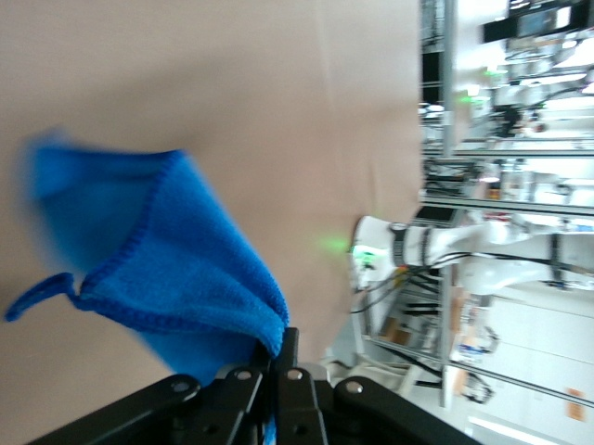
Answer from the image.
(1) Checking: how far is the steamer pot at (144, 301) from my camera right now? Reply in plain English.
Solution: I can't see the steamer pot here.
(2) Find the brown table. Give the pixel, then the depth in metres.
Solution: (278, 111), 0.691 m
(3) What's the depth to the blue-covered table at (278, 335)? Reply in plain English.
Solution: I can't answer that: there isn't a blue-covered table in the photo.
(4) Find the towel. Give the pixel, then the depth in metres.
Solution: (159, 250), 0.196 m
